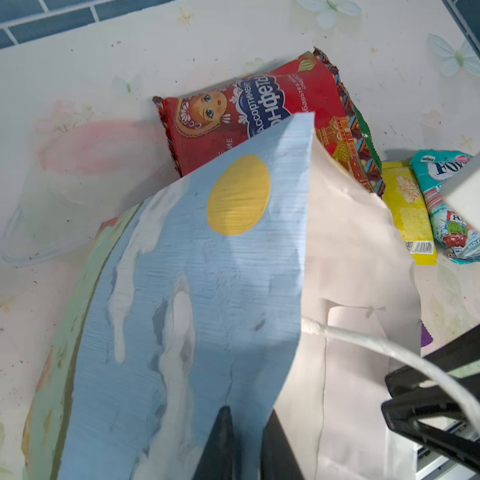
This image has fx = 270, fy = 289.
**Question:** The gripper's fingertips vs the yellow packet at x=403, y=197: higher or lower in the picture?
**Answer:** Lower.

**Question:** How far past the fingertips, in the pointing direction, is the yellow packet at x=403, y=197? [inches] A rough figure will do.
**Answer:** ~12 inches.

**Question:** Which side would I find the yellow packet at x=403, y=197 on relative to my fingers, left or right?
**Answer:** Right.

